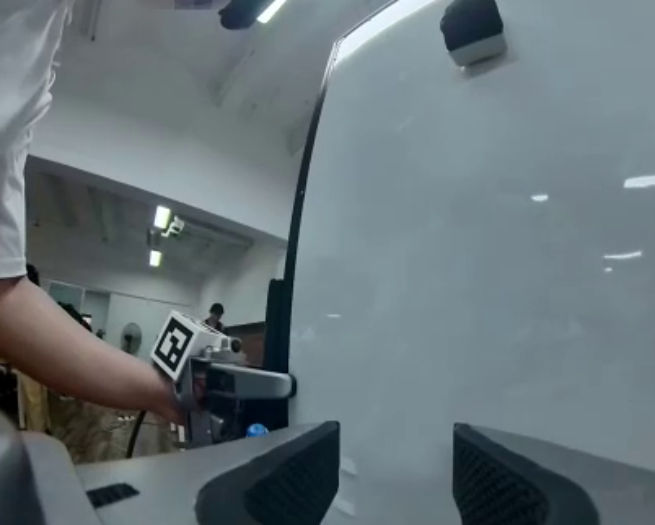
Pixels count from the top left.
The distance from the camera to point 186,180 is 2201 millimetres.
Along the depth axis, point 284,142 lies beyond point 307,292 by 2569 millimetres.
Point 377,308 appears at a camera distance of 199 millimetres.
